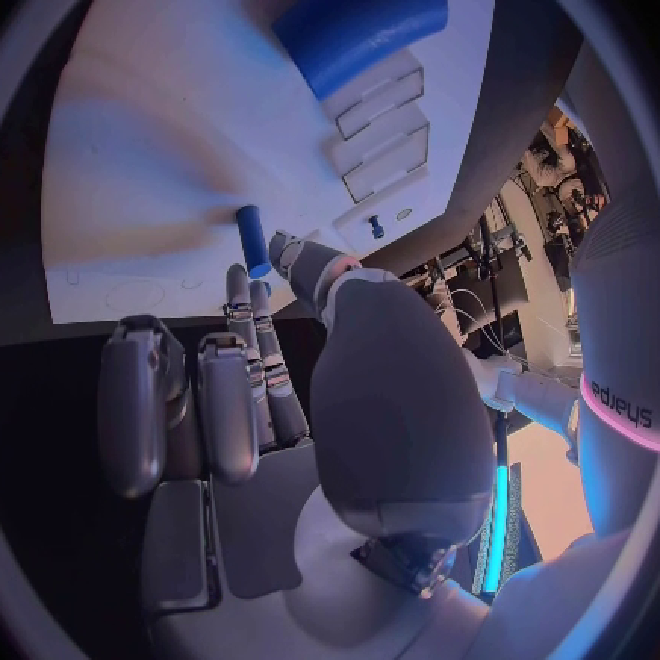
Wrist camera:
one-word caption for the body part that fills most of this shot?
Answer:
Hand
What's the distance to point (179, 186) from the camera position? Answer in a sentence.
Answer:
The depth is 88 millimetres.
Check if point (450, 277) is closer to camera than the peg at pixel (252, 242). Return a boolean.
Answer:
false
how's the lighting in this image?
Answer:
Dim, with a bluish-purple tint
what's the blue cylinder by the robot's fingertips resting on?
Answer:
It's on the white tabletop.
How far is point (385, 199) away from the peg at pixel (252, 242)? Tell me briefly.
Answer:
Roughly 143 millimetres in a straight line.
